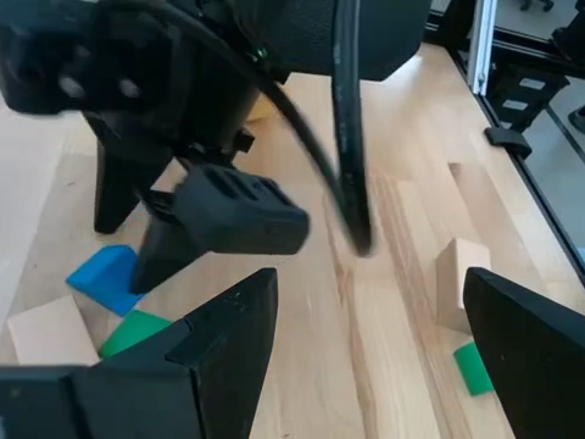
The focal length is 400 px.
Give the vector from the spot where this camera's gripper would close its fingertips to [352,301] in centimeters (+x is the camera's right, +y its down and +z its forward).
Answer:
(2.0, 3.6, 15.6)

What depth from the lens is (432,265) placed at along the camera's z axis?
29.9 cm

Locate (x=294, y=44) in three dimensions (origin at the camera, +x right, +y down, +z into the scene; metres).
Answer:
(0.001, -0.052, 0.118)

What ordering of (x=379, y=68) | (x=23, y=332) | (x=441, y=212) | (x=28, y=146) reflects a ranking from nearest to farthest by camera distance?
(x=379, y=68) → (x=23, y=332) → (x=28, y=146) → (x=441, y=212)

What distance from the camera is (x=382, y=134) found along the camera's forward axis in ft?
1.269

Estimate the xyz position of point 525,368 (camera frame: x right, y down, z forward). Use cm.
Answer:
(4.7, 3.0, 7.4)

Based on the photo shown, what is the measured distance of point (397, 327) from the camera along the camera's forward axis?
259 millimetres

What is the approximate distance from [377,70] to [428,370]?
0.651 feet

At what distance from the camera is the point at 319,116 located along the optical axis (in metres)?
0.382

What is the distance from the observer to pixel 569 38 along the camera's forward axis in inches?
22.82

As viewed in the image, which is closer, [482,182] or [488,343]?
[488,343]

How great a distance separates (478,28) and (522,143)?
17.0cm

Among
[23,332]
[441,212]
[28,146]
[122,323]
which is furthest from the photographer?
[441,212]

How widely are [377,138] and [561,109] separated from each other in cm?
263.5

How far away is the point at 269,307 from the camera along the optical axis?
96mm

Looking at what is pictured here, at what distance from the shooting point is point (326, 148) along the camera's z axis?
35.5 centimetres

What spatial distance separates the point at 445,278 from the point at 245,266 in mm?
142

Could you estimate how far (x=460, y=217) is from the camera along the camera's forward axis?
0.338m

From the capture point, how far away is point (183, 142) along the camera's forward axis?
0.626ft

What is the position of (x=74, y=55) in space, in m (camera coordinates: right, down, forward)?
(-0.075, -0.057, 0.146)

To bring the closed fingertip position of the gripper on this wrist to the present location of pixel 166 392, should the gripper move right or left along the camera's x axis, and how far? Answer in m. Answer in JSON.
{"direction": "left", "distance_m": 0.038}

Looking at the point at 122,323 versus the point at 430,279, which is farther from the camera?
the point at 430,279

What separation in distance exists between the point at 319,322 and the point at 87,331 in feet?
0.419

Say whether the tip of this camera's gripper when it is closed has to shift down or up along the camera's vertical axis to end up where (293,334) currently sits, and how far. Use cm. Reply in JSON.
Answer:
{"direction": "down", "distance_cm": 5.0}

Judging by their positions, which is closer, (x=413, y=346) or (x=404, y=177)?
(x=413, y=346)

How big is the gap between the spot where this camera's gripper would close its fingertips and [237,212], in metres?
0.061

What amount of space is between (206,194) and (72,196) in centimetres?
16.4
